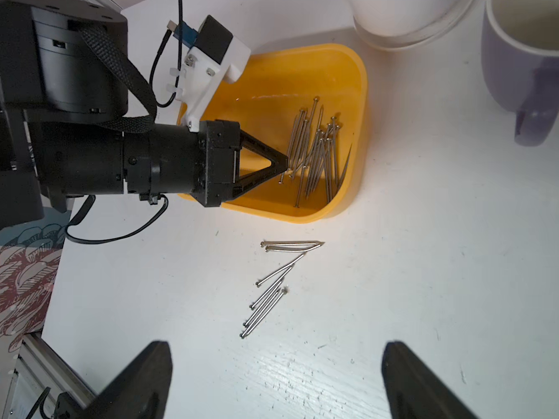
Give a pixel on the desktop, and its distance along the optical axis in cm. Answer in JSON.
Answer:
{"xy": [438, 293], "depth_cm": 25.2}

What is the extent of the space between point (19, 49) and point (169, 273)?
327 mm

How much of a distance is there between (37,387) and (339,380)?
0.633 meters

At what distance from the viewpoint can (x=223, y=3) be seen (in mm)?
447

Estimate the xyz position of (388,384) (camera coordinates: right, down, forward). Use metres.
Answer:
(0.036, 0.054, 0.096)

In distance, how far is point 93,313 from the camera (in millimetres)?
507

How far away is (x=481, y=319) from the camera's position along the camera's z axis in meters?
0.235

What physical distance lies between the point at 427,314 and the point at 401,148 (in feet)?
0.476

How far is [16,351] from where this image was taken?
622mm

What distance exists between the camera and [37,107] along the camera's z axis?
0.518ft

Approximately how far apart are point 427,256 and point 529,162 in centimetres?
10.6

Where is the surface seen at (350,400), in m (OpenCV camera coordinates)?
(0.067, 0.168, 0.276)

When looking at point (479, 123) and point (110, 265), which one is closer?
point (479, 123)

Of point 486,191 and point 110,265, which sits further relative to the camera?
point 110,265

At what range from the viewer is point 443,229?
0.839ft

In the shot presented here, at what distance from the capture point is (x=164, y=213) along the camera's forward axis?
0.447 m

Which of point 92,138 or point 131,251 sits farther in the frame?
point 131,251

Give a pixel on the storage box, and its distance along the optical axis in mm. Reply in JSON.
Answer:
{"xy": [362, 77], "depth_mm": 243}

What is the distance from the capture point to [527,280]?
22.4 centimetres
